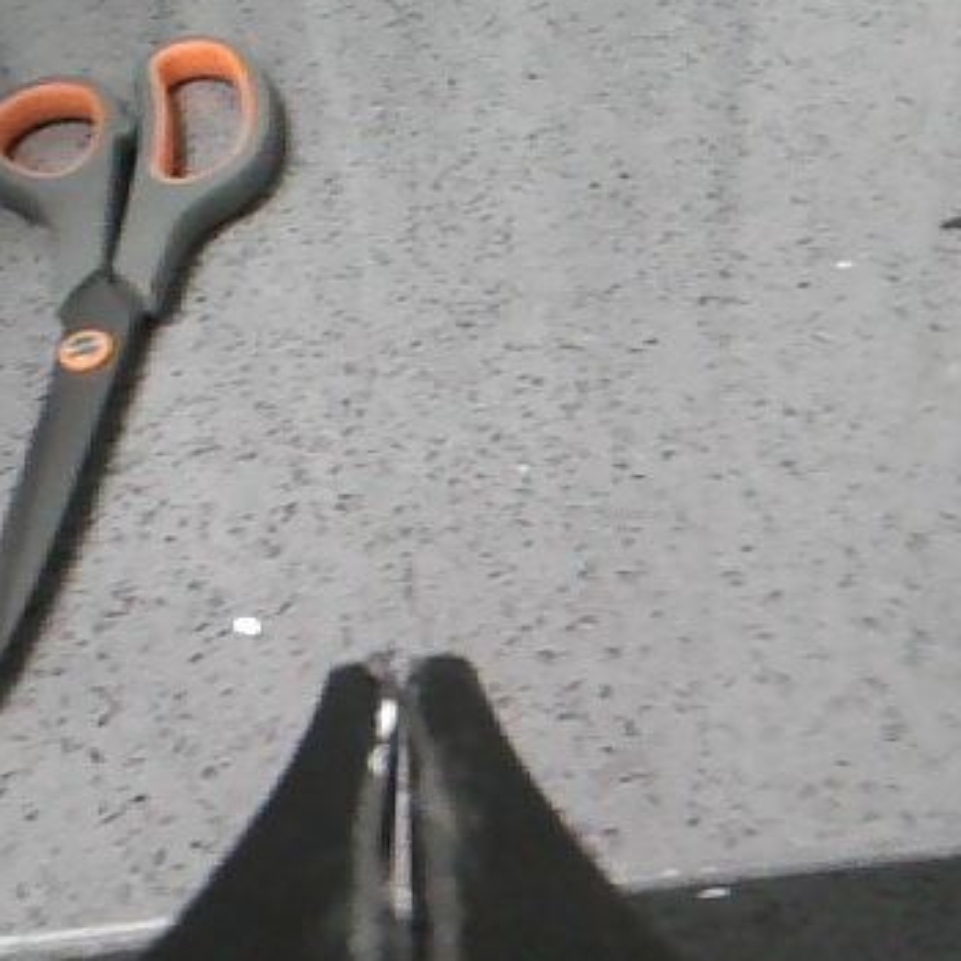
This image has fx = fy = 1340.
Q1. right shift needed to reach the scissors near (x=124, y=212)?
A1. no

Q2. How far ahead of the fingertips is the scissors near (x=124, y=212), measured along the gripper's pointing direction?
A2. 22 centimetres

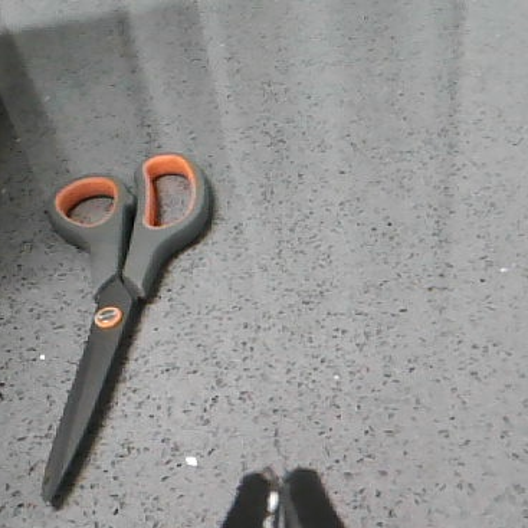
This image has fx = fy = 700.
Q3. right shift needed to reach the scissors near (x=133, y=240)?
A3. no

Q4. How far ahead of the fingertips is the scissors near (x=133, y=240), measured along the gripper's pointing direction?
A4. 21 centimetres

